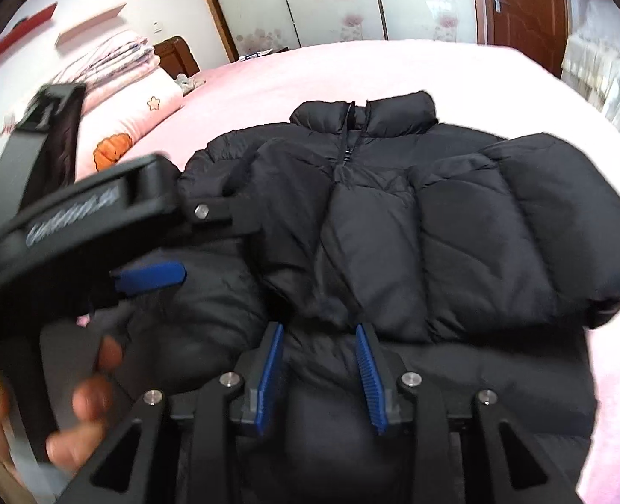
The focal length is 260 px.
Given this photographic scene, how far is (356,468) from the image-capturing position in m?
0.101

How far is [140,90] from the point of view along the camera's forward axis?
702mm

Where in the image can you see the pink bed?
[361, 69]

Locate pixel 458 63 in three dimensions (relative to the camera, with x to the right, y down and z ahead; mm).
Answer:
(452, -595, 563)

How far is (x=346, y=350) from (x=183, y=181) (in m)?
0.322

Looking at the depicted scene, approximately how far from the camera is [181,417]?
0.062m

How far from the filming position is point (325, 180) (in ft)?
0.606

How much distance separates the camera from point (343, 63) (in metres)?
0.710

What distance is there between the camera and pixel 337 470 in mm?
102

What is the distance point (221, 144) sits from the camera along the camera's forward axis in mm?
361

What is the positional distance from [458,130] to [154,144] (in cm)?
81.1

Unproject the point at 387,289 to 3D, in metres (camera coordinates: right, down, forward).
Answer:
(0.044, 0.021, 0.144)

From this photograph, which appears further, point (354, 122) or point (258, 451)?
point (354, 122)

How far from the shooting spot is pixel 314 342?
6.05 inches

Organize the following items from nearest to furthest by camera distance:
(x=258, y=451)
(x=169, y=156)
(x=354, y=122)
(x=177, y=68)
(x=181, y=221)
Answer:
(x=181, y=221)
(x=258, y=451)
(x=354, y=122)
(x=169, y=156)
(x=177, y=68)

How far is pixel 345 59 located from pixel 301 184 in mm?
896

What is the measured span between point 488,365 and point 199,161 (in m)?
0.415

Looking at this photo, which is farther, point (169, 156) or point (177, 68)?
point (177, 68)
